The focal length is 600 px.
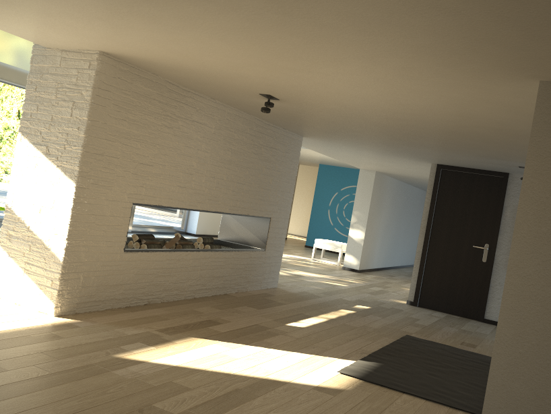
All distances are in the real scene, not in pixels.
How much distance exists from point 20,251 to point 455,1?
3635mm

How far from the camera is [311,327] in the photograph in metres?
5.55

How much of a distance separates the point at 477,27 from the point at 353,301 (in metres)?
5.48

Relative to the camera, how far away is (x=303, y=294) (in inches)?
294

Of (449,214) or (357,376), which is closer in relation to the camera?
(357,376)

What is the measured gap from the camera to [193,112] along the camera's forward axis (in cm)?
543

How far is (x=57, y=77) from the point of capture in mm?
4446

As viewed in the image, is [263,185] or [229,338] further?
[263,185]

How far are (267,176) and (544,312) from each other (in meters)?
4.26

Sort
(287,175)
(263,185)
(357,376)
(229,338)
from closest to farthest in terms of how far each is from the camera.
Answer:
(357,376)
(229,338)
(263,185)
(287,175)

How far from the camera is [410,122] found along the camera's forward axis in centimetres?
510

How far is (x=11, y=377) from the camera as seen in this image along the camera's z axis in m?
3.01

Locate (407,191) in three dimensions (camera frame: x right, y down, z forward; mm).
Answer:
(3023, -348, 13689)

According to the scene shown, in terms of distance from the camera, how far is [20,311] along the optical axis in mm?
4289

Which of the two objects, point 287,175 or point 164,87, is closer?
point 164,87

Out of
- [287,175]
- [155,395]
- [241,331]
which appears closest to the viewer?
[155,395]

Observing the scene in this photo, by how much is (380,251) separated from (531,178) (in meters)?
9.45

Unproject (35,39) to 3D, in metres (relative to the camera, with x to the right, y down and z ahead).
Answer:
(-1.74, -1.21, 4.27)

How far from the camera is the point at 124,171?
4.73 m

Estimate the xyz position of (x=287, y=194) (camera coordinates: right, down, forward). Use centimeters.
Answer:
(15, -16, 749)

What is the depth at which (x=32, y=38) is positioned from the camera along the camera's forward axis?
427cm

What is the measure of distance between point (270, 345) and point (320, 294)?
126 inches

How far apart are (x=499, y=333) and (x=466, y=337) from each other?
353 cm
